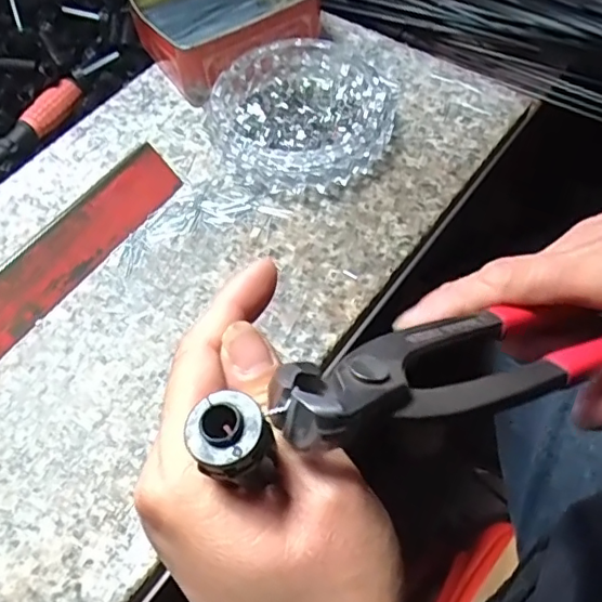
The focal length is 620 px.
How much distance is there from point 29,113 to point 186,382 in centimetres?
36.0

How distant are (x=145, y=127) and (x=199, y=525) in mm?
363

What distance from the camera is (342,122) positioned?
0.431 metres

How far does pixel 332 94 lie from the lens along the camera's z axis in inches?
17.62

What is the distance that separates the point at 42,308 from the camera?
37.2cm

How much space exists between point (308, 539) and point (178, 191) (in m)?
0.311

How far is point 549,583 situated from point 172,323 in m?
0.245

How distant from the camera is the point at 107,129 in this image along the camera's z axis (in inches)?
17.89

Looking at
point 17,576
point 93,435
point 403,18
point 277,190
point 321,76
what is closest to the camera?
point 17,576

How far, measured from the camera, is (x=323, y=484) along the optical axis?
159 mm

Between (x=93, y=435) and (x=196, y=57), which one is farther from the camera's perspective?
(x=196, y=57)

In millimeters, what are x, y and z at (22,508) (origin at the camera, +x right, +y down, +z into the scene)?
(-141, 105, 315)

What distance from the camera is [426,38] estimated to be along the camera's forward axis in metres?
0.504

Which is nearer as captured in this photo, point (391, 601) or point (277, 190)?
point (391, 601)

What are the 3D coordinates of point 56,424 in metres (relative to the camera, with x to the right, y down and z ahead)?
(-0.132, 0.067, 0.338)

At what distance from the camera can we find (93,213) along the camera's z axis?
38.8 cm

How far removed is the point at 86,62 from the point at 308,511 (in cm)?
42.4

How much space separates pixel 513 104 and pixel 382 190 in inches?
4.96

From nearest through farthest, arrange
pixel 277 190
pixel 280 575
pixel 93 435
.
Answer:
pixel 280 575, pixel 93 435, pixel 277 190

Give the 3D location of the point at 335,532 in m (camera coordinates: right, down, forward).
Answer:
(0.009, 0.058, 0.156)

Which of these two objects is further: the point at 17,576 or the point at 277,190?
the point at 277,190

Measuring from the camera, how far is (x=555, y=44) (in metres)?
0.478

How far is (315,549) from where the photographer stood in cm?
15.4
